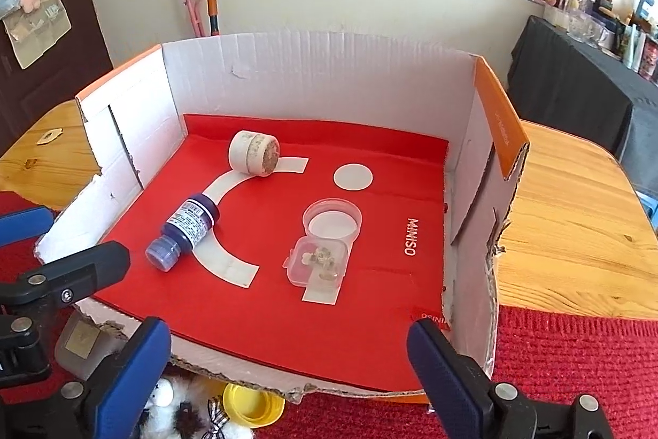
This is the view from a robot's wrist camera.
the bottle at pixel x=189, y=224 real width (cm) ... 2.6
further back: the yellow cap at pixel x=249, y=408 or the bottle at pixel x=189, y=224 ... bottle
